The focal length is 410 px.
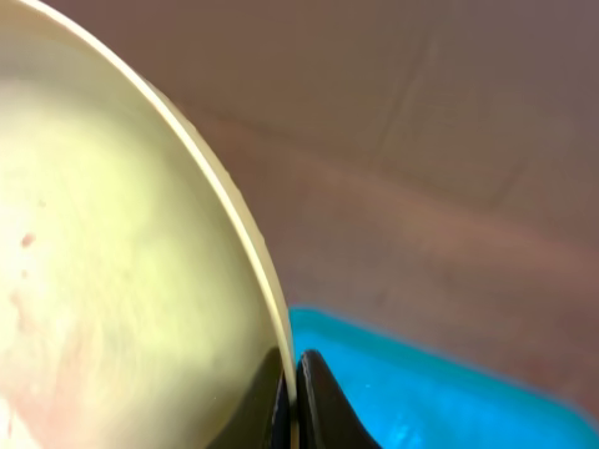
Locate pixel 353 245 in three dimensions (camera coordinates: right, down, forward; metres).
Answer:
(0.055, 0.021, 0.414)

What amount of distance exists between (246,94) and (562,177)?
34.6cm

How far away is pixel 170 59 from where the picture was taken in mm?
452

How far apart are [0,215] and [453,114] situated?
15.17 inches

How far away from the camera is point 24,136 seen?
0.358ft

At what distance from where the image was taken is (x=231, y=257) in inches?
4.04

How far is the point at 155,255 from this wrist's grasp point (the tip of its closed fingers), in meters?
0.048

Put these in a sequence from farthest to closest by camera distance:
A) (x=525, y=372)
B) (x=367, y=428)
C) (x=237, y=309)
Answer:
(x=525, y=372) > (x=367, y=428) > (x=237, y=309)

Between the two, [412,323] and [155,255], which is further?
[412,323]

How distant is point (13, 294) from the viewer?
12.7 cm

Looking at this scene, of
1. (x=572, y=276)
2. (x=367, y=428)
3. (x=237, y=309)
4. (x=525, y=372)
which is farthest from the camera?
(x=572, y=276)

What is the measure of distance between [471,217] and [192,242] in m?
0.420

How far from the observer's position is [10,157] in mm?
112

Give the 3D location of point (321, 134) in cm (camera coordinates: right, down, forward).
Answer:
(2.5, -10.4, 46.7)

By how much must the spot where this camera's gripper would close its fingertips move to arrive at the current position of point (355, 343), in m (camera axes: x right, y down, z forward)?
(0.049, 0.068, 0.253)

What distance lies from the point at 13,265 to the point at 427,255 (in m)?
0.372

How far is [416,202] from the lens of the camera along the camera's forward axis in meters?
0.461

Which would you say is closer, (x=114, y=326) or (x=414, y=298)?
(x=114, y=326)

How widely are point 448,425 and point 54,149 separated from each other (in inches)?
13.26

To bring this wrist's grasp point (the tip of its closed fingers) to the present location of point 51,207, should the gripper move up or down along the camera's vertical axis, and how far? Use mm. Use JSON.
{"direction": "up", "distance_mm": 39}

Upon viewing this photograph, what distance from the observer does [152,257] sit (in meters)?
0.109

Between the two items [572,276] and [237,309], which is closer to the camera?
[237,309]

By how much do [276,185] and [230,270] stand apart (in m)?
0.343

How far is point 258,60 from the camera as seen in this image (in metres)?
0.419

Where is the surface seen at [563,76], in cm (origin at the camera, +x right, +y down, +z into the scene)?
(22.3, -12.5, 34.3)

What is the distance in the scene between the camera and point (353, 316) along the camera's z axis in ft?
1.210

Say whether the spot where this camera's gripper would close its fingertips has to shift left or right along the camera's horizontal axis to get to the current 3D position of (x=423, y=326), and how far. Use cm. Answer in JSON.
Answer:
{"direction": "right", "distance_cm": 11.6}
